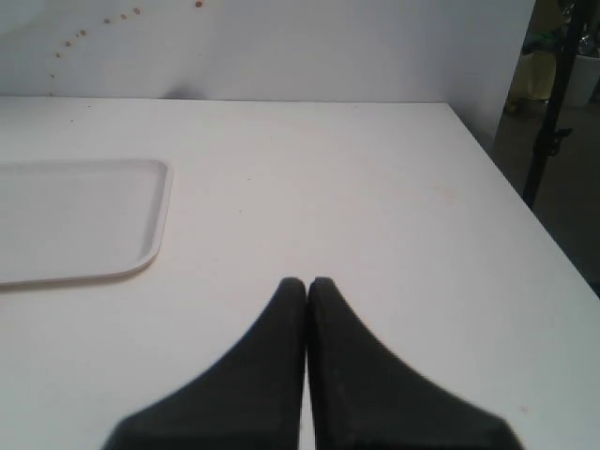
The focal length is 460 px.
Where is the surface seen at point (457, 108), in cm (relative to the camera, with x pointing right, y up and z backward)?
(26.2, 16.3, -76.9)

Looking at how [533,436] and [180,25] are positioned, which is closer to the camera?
[533,436]

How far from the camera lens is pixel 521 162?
214.9cm

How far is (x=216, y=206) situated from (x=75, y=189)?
154 millimetres

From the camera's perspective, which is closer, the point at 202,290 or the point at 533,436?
the point at 533,436

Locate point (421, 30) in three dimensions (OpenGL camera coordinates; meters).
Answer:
(0.181, 0.261, -0.689)

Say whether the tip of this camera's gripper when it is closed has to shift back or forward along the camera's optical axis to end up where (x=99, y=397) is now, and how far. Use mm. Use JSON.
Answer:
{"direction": "forward", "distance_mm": 176}

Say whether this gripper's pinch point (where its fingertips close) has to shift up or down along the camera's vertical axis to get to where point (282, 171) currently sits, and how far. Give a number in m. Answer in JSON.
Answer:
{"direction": "up", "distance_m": 0.076}

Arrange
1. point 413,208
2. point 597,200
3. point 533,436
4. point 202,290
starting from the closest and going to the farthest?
point 533,436, point 202,290, point 413,208, point 597,200

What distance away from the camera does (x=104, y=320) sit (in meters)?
0.35

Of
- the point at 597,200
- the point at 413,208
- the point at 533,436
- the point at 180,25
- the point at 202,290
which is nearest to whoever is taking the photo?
the point at 533,436

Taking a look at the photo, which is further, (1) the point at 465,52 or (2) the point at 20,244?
(1) the point at 465,52

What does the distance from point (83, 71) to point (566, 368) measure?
719 millimetres

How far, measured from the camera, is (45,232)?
17.09 inches

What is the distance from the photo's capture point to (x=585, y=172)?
208.0 centimetres

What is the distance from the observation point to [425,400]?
0.06 m

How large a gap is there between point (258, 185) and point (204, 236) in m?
0.11

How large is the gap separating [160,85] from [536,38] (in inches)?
121.50

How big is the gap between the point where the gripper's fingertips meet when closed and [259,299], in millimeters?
259

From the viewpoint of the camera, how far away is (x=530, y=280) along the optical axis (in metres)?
0.41

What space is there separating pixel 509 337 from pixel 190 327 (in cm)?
24.1

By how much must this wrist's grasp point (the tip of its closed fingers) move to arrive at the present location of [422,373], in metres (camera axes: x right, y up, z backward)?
(0.084, -0.082, -0.202)

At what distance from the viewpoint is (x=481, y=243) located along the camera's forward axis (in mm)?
451

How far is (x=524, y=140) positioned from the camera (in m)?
2.37

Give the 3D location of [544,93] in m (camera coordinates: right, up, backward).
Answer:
(1.428, 0.660, -2.718)

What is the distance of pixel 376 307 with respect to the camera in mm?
372

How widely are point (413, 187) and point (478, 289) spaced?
0.17 m
